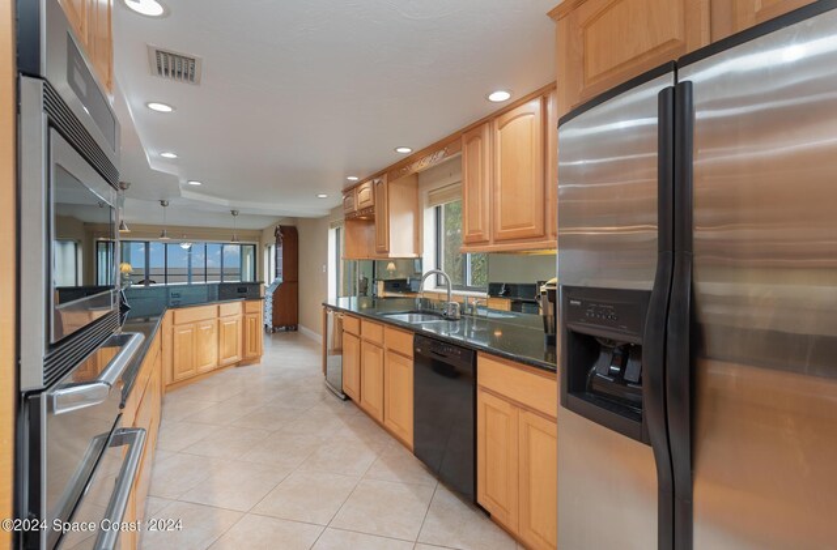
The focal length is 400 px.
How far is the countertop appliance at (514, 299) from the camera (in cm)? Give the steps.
Endpoints: (488, 296), (538, 296)
True size ≈ 33.7 cm
Size in pixels = 538 - 488 = 50 px
Depth = focal length · true size / size in pixels = 400 · 33.7 / 50 = 269.6 cm
